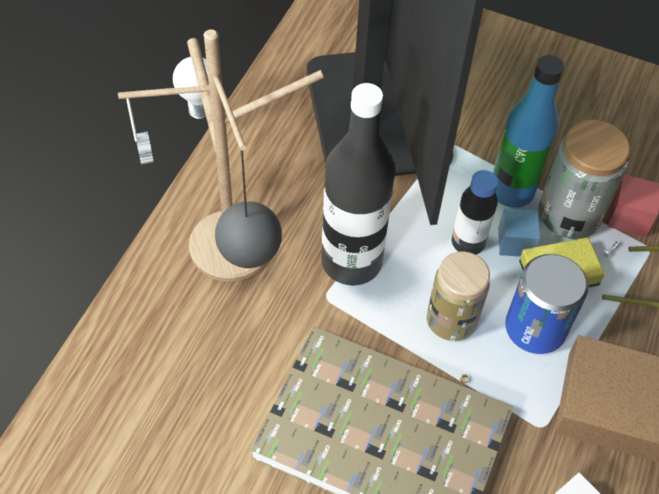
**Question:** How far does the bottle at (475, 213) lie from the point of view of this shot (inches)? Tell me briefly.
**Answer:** Depth: 46.2 inches.

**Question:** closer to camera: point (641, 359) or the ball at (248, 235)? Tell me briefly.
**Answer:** The ball at (248, 235).

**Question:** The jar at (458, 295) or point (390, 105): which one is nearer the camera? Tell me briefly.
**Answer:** The closer one is the jar at (458, 295).

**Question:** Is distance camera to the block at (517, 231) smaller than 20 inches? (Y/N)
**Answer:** N

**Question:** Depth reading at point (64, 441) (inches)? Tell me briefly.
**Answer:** Depth: 43.2 inches.

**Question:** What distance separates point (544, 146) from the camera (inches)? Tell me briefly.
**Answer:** 46.9 inches.

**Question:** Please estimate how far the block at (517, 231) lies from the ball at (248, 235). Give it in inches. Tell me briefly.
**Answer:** roughly 15.7 inches

